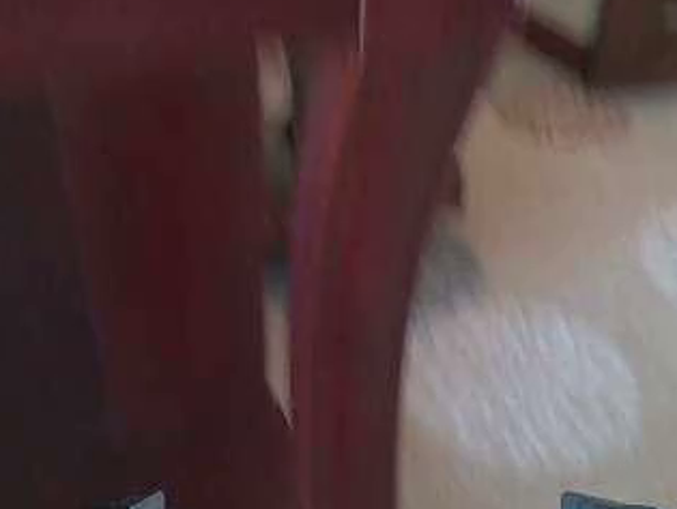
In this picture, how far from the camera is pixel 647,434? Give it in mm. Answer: 1050 millimetres
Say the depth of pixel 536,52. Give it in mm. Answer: 2107 millimetres
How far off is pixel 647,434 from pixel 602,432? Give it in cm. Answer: 5.7 centimetres
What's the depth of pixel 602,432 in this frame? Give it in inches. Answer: 41.3 inches
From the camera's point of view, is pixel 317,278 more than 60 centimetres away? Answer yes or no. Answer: no
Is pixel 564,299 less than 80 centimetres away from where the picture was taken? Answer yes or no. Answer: no
